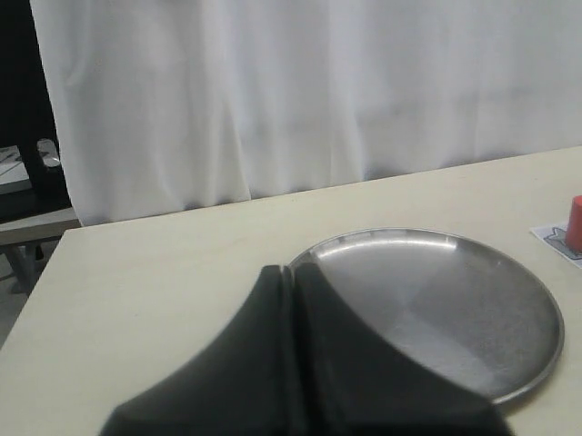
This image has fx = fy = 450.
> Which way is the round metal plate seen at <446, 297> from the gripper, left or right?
Right.
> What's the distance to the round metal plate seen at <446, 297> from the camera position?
0.433 m.
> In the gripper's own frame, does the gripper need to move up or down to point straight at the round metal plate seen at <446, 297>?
Down.
